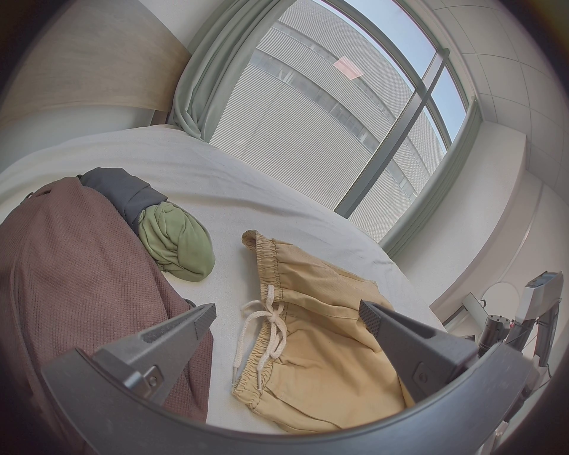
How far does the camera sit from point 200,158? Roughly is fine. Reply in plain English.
554 millimetres or so.
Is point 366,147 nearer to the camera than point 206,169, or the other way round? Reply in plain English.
Point 206,169 is in front.
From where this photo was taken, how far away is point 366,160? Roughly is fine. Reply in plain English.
Maybe 1271 millimetres.
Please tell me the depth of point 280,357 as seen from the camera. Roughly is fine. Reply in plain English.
It's 150 millimetres away.
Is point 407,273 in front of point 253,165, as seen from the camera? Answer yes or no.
No.
